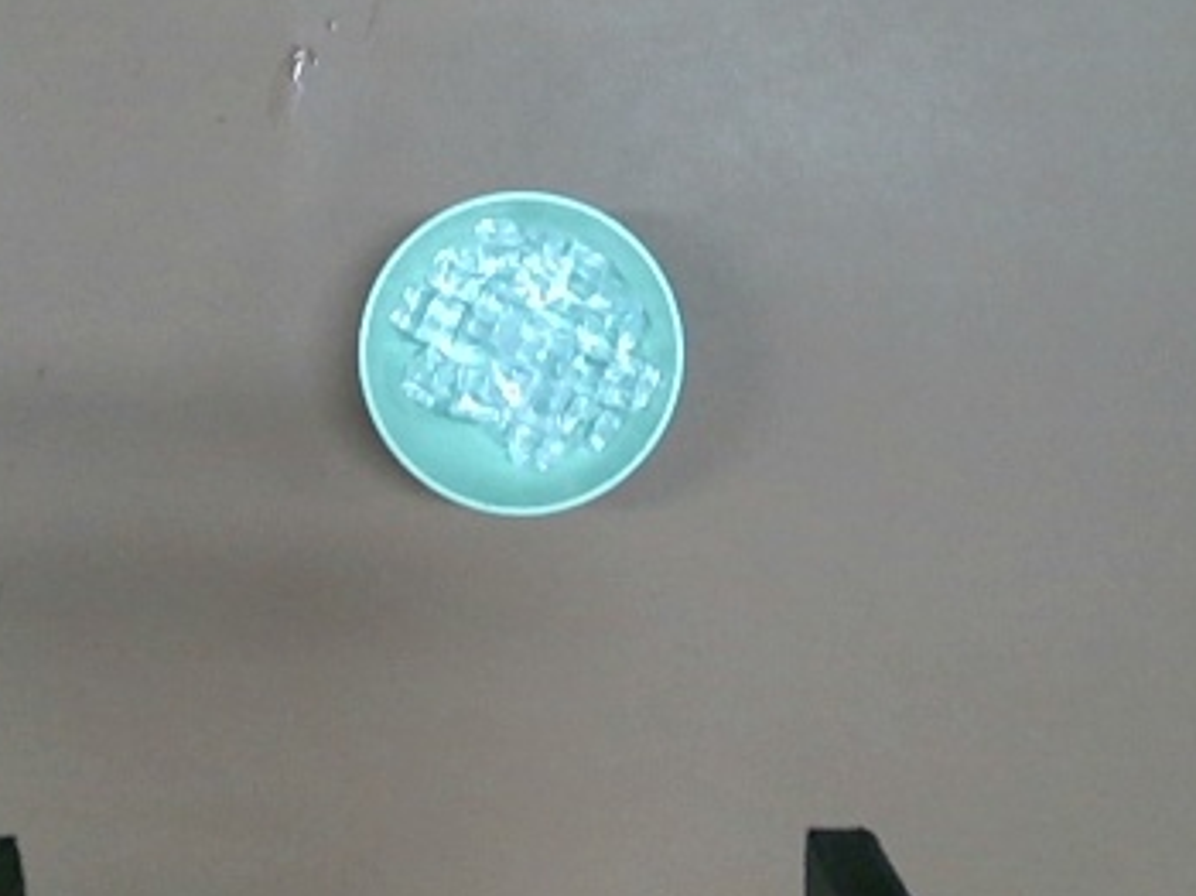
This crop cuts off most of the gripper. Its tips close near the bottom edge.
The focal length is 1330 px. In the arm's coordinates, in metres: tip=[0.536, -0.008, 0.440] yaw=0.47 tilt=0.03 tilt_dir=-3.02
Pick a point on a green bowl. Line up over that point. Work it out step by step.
Green bowl: pixel (452, 456)
Where the gripper would land: (498, 410)
Error right in the picture: about -0.021 m
Error up in the picture: about -0.019 m
Picture right, in the arm's axes = (cos(yaw), sin(yaw)) = (cos(0.47), sin(0.47)) = (0.892, 0.453)
Picture up, in the arm's axes = (-sin(yaw), cos(yaw)) = (-0.453, 0.892)
Move = error right * picture right + error up * picture up = -0.021 * (0.892, 0.453) + (-0.019) * (-0.453, 0.892) = (-0.010, -0.026) m
Goal = tip + move = (0.536, -0.008) + (-0.010, -0.026) = (0.526, -0.034) m
Distance to move = sqrt((-0.010)^2 + (-0.026)^2) = 0.028 m
Lined up before moving (within 0.02 m)? 0.028 >= 0.02, so no
